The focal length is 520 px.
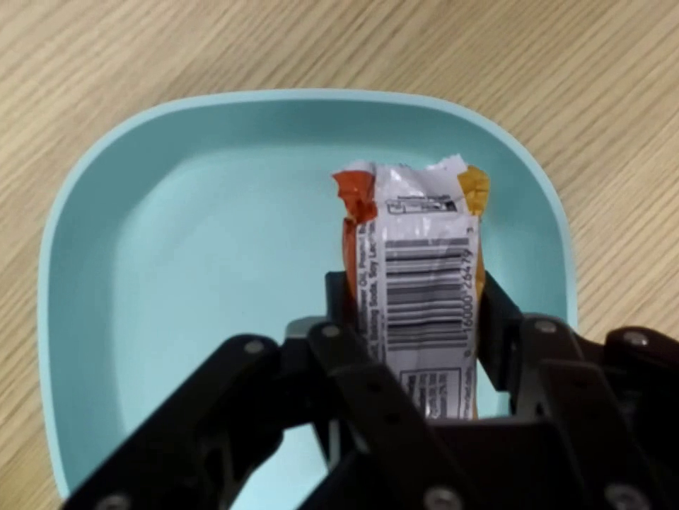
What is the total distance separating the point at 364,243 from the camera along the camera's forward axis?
144 mm

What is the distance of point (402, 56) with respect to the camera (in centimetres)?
20.0

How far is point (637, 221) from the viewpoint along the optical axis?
0.212 meters

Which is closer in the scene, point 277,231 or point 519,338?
point 519,338

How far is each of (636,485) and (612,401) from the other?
22mm

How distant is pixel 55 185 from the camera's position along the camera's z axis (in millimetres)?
198

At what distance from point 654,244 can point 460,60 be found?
0.107 meters

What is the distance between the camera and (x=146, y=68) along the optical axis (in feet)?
0.639

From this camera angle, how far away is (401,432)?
8.4 cm

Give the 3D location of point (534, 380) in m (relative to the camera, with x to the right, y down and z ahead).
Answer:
(0.039, 0.025, 0.106)

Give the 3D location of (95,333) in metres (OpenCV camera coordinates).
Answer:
(-0.095, 0.030, 0.197)

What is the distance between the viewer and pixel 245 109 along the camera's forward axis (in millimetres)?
173

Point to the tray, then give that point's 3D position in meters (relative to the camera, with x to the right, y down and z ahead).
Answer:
(211, 248), at (-0.051, -0.003, 0.204)

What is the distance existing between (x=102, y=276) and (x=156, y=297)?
22 millimetres

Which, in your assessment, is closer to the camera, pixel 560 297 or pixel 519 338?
pixel 519 338

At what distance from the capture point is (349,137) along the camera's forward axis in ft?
0.634

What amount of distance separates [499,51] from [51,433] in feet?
0.710

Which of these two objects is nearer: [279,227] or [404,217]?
[404,217]
